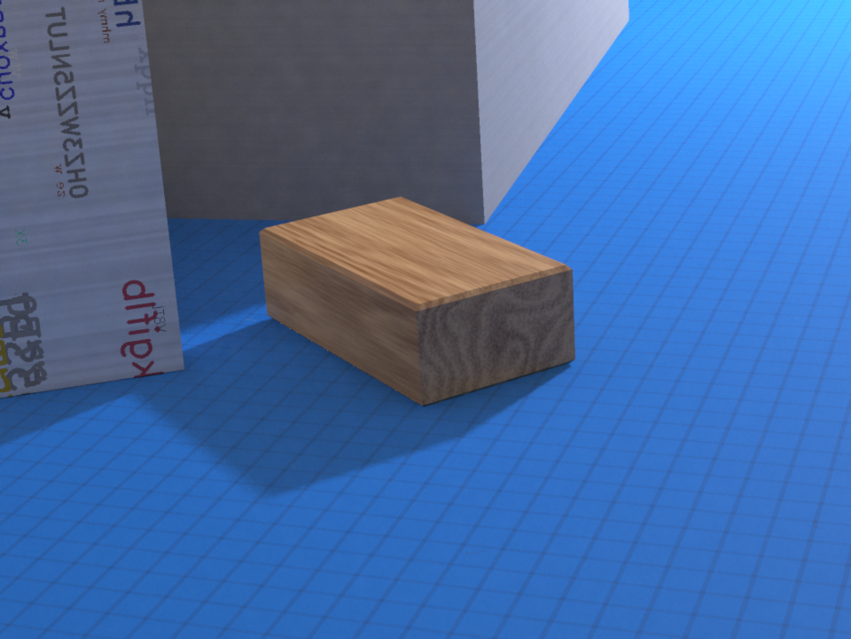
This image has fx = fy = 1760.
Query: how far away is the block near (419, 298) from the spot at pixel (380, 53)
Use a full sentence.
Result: Between the spot at pixel (380, 53) and the block near (419, 298), the distance is 185 millimeters.
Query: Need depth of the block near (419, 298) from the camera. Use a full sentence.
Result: The block near (419, 298) appears at a camera distance of 515 millimeters.
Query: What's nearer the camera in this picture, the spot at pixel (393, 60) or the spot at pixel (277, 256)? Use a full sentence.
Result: Looking at the spot at pixel (393, 60) and the spot at pixel (277, 256), what sits nearer the lens is the spot at pixel (277, 256).
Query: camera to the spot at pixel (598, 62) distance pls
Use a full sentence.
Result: The distance from the camera to the spot at pixel (598, 62) is 945 millimeters.
